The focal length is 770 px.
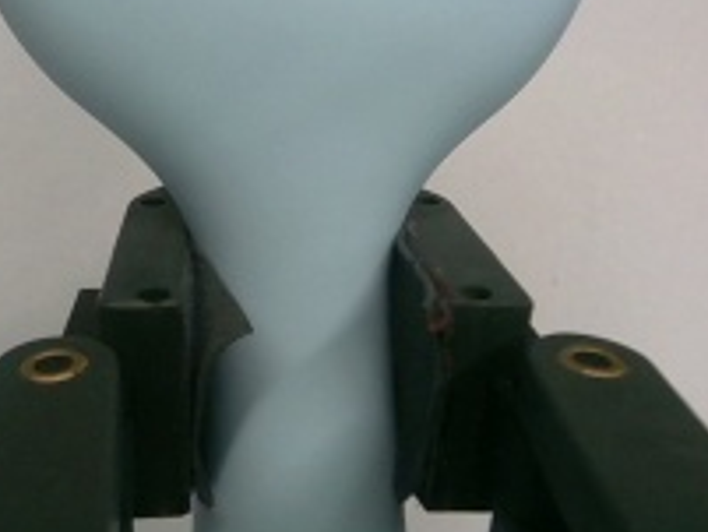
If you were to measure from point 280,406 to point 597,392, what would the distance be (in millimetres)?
34

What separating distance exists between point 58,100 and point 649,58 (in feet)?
0.603

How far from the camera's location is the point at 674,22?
272 mm

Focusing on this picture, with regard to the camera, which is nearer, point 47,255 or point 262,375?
point 262,375

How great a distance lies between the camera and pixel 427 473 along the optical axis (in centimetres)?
8.3

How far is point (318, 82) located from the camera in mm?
77

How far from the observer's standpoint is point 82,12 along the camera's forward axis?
7.1 centimetres

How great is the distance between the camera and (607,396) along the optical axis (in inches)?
2.87

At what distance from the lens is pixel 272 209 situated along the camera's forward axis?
0.083 m

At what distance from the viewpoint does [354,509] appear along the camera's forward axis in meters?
0.087

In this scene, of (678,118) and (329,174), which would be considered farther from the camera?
(678,118)

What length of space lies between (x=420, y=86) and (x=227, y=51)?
2.0cm

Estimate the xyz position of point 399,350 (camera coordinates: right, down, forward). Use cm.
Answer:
(0.5, 1.0, 8.9)

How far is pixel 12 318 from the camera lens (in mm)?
165

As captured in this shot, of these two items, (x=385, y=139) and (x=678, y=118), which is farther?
(x=678, y=118)

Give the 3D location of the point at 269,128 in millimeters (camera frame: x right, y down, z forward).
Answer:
(-9, -14, 79)
